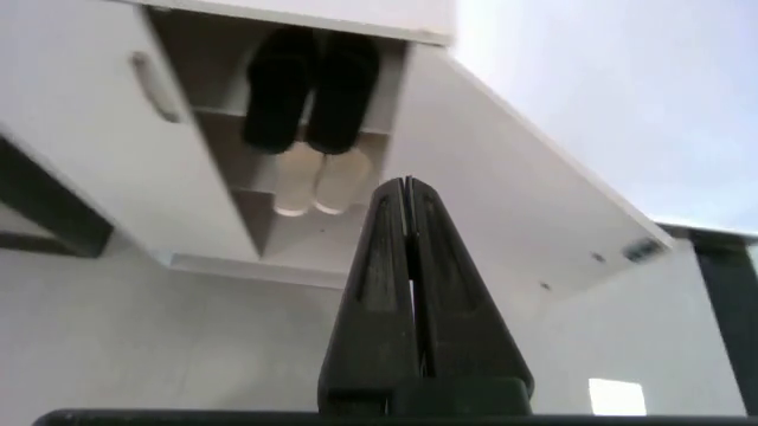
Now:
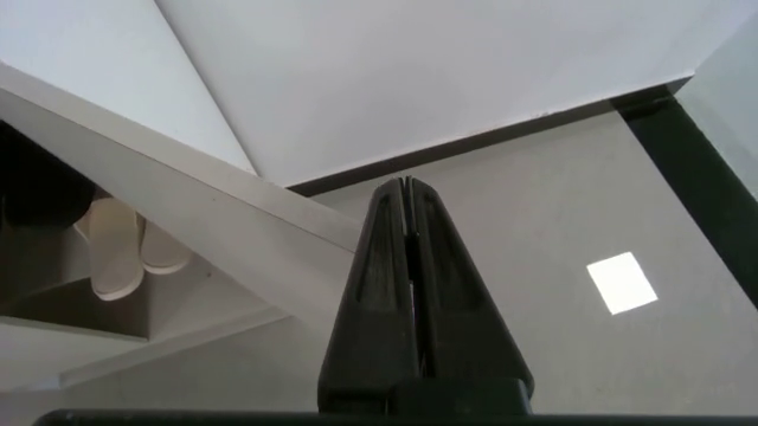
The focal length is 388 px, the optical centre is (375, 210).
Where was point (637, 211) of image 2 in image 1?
[679, 331]
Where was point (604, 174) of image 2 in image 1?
[660, 288]
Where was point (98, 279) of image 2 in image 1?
[280, 197]
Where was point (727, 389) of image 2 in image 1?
out of view
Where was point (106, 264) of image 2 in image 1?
[286, 189]
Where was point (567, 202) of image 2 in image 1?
[620, 298]
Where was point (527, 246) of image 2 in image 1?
[573, 319]
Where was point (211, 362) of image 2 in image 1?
[289, 299]
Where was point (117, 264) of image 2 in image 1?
[294, 192]
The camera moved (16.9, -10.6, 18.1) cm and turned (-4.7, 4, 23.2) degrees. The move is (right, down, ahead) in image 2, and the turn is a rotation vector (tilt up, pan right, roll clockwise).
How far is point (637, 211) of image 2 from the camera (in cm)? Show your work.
Same point in image 1: (679, 331)
Lens distortion: small
Without the rotation = (679, 331) rotated by (4.7, -4, -23.2) degrees = (651, 177)
Parallax in y = 177 − 211 = -34 px
Pixels from centre = 177 − 210 = -33 px
Depth = (focal length × move down − pixels from centre × move ahead) / parallax = (388 × (-10.6) − (-33) × 18.1) / (-34) = (-4112.8 − (-597.3)) / (-34) = -3515.5 / (-34) = 103.4 cm
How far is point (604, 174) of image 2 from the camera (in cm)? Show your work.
Same point in image 1: (660, 288)
Lens distortion: small
Without the rotation = (660, 288) rotated by (4.7, -4, -23.2) degrees = (622, 146)
Parallax in y = 146 − 174 = -28 px
Pixels from centre = 146 − 210 = -64 px
Depth = (focal length × move down − pixels from centre × move ahead) / parallax = (388 × (-10.6) − (-64) × 18.1) / (-28) = (-4112.8 − (-1158.4)) / (-28) = -2954.4 / (-28) = 105.5 cm
